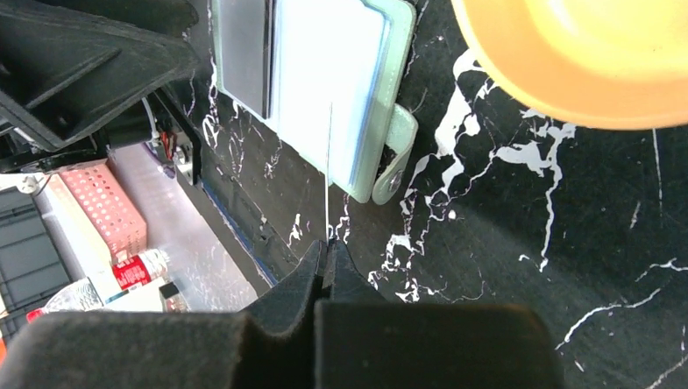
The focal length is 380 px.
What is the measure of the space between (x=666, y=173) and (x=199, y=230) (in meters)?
0.48

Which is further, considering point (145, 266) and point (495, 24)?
point (145, 266)

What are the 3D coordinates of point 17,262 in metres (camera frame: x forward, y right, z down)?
(2.130, -1.838, 0.383)

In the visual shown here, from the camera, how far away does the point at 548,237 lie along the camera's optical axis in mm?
143

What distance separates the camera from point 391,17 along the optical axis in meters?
0.16

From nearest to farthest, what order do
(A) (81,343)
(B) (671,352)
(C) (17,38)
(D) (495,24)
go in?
(A) (81,343) < (D) (495,24) < (B) (671,352) < (C) (17,38)

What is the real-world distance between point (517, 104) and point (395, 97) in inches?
2.15

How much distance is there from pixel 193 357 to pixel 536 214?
142mm

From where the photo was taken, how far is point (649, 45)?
101 mm

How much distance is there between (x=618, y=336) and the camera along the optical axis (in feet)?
0.45

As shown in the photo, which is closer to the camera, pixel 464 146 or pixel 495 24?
pixel 495 24

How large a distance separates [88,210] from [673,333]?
850mm

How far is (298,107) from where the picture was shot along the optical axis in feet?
0.71

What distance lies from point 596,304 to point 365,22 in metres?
0.14

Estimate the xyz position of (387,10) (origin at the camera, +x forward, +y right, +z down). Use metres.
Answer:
(0.157, 0.018, -0.076)

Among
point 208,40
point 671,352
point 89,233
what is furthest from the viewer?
point 89,233

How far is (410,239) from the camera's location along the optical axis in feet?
0.66

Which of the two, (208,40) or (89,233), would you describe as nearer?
(208,40)

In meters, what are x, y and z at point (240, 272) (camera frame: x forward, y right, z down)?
(0.420, -0.114, 0.086)

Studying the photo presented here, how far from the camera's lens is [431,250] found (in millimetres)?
191

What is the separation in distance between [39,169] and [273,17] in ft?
0.98

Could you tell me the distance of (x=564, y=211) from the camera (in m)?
0.14

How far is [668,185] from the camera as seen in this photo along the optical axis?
0.361ft
